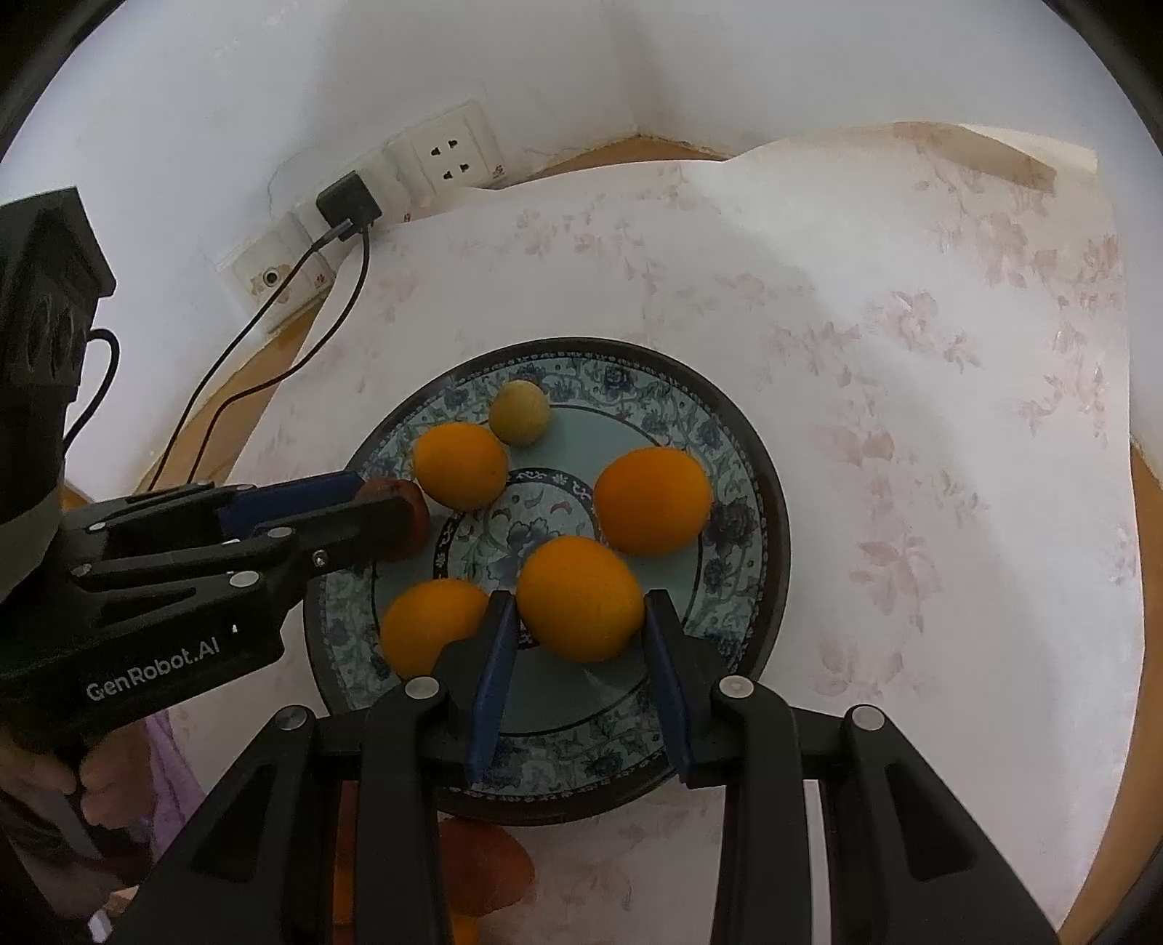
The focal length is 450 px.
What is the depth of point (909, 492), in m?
0.129
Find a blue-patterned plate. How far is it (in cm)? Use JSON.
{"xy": [579, 749], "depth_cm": 11.2}
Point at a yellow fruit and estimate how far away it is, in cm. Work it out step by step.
Location: (579, 598)
Edges: (530, 558), (628, 641)
Apparent span = √((628 − 530)² + (641 − 558)²) = 128 px
True span ≈ 3.3 cm
Distance from the camera = focal length × true span / apparent span = 450 × 3.3 / 128 = 11.6 cm
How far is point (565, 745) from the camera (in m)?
0.114
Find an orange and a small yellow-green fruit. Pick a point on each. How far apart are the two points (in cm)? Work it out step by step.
Orange: at (458, 461), depth ≈ 14.6 cm
Small yellow-green fruit: at (518, 415), depth ≈ 16.1 cm
Difference across the image ≈ 2.5 cm
Depth difference = 16.1 − 14.6 = 1.5 cm
Straight-line distance = √(difference across the image² + depth difference²) = √(2.5² + 1.5²) = 2.9 cm
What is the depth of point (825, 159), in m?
0.181
